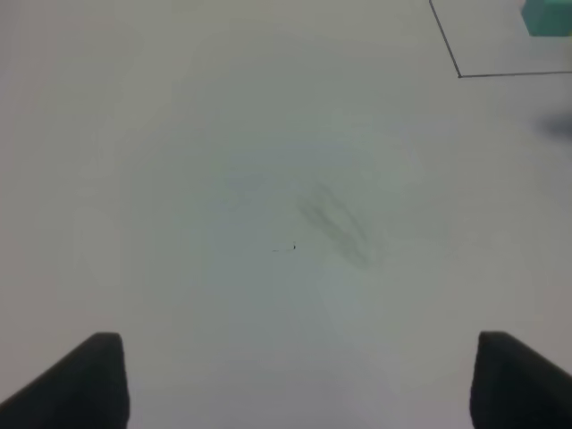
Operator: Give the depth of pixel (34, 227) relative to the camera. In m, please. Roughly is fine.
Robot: 0.42 m
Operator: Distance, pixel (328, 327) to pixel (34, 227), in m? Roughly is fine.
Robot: 0.23 m
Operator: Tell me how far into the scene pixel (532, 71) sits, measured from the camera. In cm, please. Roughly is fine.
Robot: 52 cm
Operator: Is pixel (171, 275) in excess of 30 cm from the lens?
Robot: Yes
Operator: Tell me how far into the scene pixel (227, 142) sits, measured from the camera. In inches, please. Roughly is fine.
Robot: 18 in
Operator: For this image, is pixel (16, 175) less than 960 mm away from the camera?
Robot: Yes
